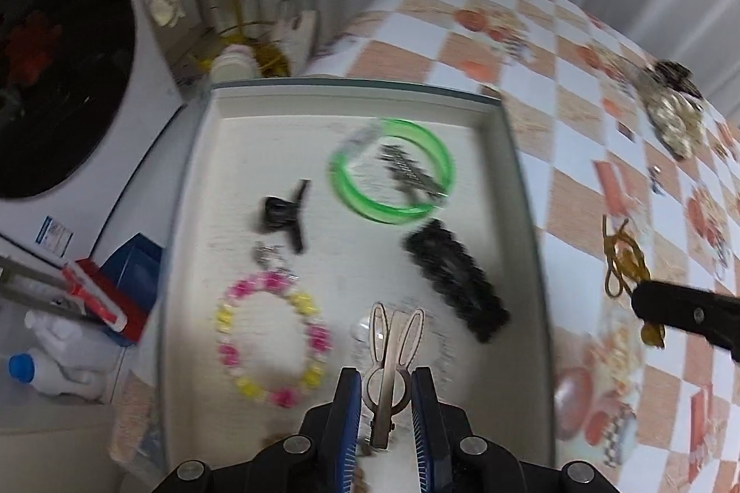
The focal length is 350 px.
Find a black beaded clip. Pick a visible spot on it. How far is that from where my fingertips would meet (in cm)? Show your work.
Where the fingertips would meet: at (386, 379), depth ≈ 13.1 cm
Black beaded clip: at (434, 250), depth ≈ 21.0 cm
Forward = object depth - fingertip depth = 21.0 - 13.1 = 7.9 cm
Right of the fingertips ≈ 2.9 cm
Down from the fingertips ≈ -5.8 cm
Straight-line distance = sqrt(forward^2 + right^2 + down^2) = sqrt(7.9^2 + 2.9^2 + (-5.8)^2) = 10.2 cm
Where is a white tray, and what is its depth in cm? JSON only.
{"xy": [264, 135], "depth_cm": 22.1}
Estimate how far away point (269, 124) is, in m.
0.224
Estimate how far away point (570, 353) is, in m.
0.221
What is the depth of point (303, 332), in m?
0.192
